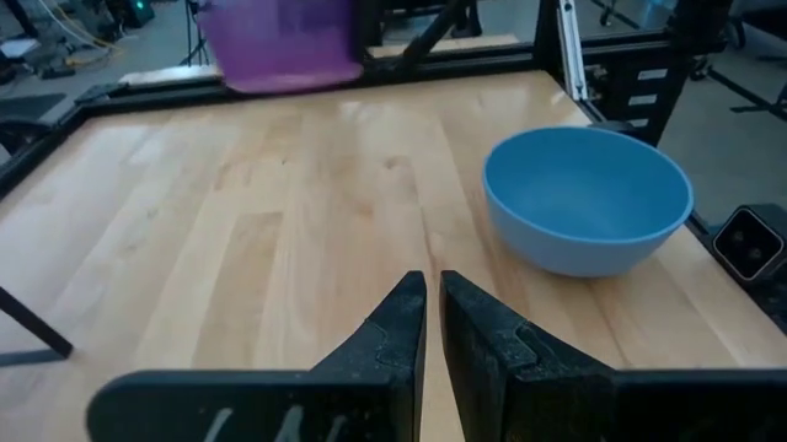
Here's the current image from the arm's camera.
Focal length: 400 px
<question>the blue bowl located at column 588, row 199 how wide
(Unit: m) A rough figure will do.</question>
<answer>It measures about 0.14 meters.</answer>
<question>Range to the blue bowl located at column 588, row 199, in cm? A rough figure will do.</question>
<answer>Approximately 36 centimeters.</answer>
